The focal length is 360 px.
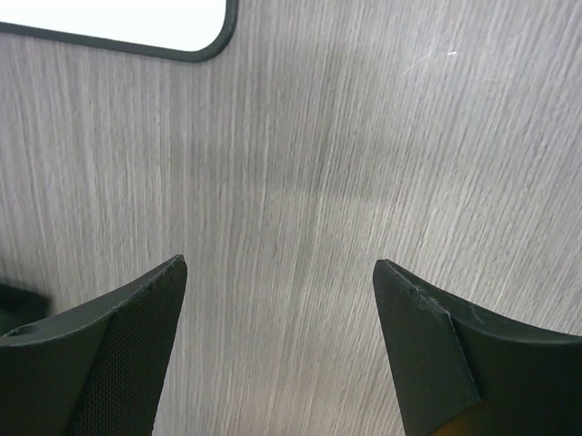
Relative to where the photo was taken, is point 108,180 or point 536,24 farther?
point 108,180

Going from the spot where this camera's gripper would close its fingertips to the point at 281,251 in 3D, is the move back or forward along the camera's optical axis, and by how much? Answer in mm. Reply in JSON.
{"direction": "forward", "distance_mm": 83}

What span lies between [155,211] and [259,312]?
9.9cm

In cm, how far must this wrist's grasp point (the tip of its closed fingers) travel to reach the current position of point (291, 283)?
9.4

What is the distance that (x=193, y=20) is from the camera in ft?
0.616

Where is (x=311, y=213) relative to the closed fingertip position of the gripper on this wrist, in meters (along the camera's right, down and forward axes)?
(0.015, -0.023, 0.070)

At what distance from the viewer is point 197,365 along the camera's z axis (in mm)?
283

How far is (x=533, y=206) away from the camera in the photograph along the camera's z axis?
0.642 feet

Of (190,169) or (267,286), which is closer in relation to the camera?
(190,169)

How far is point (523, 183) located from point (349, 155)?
0.095 meters

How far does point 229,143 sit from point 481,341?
17.4cm

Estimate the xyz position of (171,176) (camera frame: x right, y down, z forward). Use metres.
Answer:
(-0.076, -0.028, 0.226)

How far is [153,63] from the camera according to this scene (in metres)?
0.202

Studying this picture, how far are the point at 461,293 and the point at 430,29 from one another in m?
0.153

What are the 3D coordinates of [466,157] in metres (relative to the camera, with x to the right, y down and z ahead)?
(0.094, -0.034, 0.192)

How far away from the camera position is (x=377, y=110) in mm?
191

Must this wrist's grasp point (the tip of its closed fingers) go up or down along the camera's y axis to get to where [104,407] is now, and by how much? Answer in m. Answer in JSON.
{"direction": "down", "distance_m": 0.025}

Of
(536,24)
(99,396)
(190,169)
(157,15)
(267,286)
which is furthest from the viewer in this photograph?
(267,286)

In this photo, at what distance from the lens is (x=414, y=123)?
19.0 cm

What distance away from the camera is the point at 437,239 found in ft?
0.694

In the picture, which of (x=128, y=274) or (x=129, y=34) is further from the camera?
(x=128, y=274)

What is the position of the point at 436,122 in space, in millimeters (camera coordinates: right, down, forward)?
(77, -52, 188)

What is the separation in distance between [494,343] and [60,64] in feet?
0.839

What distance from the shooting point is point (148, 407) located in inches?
4.26

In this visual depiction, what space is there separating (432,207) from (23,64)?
0.260m

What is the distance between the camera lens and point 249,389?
28.3 cm

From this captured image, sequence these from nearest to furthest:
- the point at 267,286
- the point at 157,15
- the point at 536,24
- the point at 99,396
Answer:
the point at 99,396 < the point at 536,24 < the point at 157,15 < the point at 267,286
